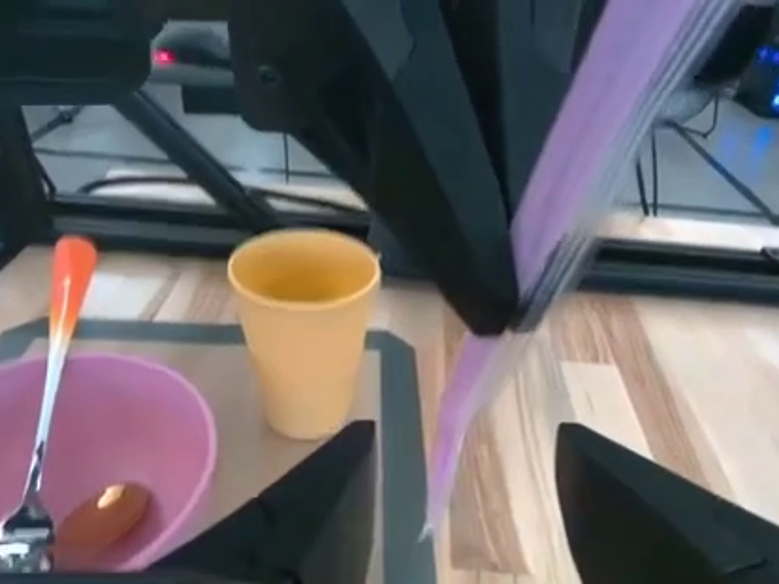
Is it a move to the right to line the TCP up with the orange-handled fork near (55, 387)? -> no
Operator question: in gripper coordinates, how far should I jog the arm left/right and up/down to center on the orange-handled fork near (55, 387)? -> Left 18.3 cm; down 6.8 cm.
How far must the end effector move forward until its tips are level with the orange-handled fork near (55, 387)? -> About 17.1 cm.
